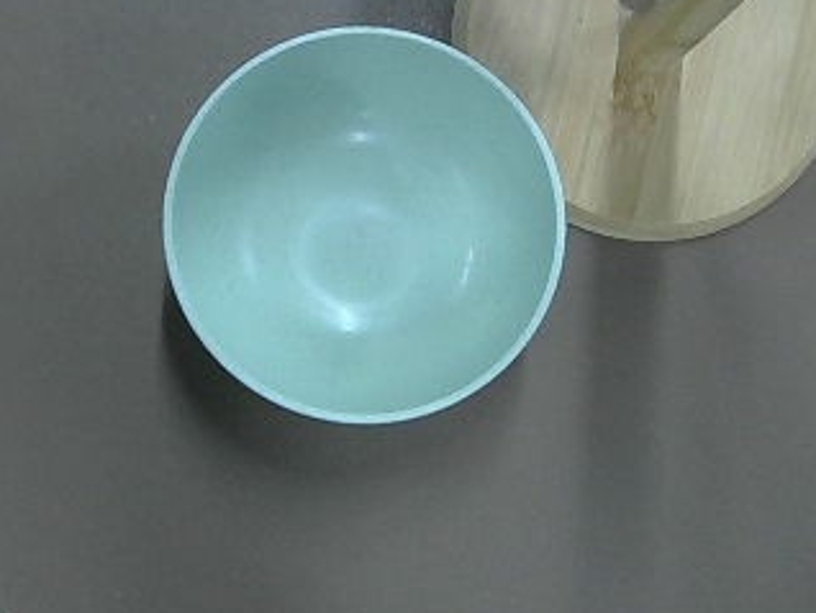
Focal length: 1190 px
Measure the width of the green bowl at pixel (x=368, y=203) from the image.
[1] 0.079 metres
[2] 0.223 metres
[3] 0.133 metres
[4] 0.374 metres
3

